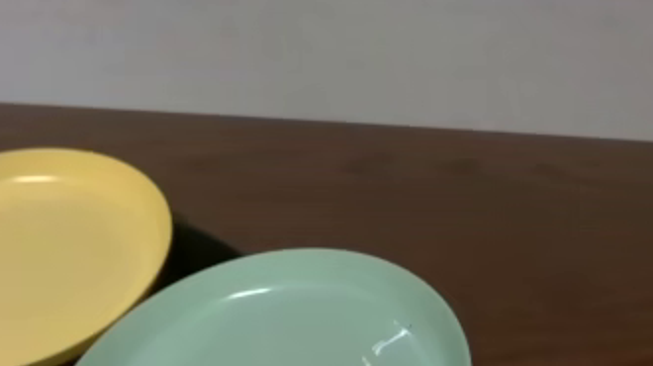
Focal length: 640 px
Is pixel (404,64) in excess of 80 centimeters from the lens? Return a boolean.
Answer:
false
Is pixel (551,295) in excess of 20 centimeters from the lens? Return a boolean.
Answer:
true
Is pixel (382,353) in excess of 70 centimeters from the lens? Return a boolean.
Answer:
false
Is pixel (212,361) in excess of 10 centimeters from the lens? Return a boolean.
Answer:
true
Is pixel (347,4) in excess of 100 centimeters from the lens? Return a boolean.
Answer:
false
